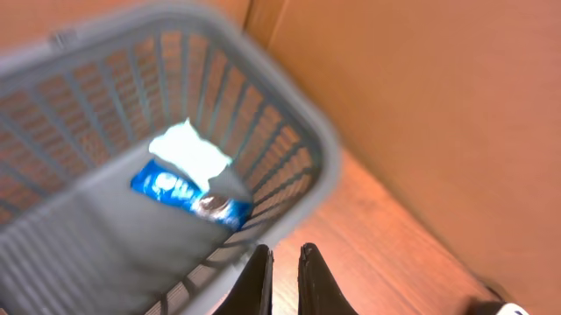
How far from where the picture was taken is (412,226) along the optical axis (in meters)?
0.633

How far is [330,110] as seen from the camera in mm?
655

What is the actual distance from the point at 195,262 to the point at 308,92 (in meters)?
0.438

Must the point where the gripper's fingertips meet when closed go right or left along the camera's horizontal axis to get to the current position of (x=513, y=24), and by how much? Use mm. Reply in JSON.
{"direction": "right", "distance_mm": 286}

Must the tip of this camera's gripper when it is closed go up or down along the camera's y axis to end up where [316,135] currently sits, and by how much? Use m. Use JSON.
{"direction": "up", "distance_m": 0.059}

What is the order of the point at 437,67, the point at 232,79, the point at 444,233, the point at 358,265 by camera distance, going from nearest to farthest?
the point at 232,79 < the point at 437,67 < the point at 358,265 < the point at 444,233

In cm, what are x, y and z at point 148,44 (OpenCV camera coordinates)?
(-15.7, -13.6, 33.5)

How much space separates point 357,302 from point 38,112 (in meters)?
0.569

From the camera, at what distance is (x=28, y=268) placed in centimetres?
38.1

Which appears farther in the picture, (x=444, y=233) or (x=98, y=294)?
(x=444, y=233)

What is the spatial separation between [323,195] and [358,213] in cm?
34.6

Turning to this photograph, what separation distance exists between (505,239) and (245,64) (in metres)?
0.570

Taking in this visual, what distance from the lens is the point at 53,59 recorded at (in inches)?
10.96

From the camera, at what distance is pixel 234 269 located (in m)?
0.241

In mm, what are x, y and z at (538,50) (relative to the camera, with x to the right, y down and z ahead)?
(314, -132, 344)

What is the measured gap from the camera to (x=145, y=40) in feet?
1.075

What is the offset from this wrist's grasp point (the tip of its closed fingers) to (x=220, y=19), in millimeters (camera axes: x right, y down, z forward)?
(-67, -189, 222)

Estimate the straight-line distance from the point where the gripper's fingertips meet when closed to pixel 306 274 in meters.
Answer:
0.025

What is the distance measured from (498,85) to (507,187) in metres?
0.186

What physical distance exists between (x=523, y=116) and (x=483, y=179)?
0.138m

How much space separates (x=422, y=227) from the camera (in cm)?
64.0

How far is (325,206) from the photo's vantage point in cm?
58.3

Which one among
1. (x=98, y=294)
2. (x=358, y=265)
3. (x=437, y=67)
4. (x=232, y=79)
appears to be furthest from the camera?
(x=358, y=265)

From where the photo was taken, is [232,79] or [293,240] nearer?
[232,79]

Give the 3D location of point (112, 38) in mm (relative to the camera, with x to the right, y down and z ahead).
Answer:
(-179, -128, 300)

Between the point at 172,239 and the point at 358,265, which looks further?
the point at 358,265

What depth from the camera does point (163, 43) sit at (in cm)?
34.4
